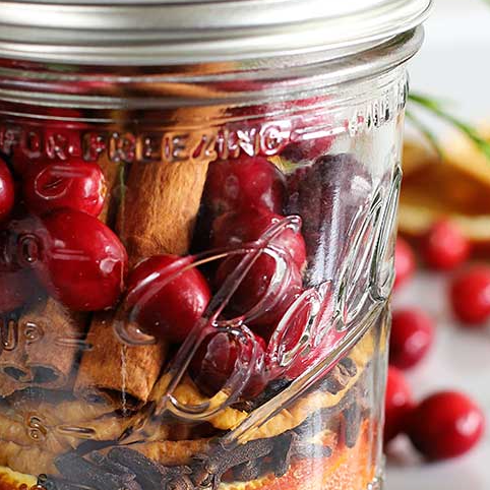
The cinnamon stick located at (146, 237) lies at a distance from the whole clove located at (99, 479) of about 4.2 centimetres.
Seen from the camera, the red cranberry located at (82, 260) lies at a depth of 31.3 centimetres.
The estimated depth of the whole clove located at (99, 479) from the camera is 32.5 centimetres.
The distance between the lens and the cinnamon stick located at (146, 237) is 31.8 centimetres.
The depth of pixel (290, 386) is 33.1 centimetres.
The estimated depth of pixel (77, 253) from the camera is 31.2 centimetres.
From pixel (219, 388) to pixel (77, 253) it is 3.4 centimetres.
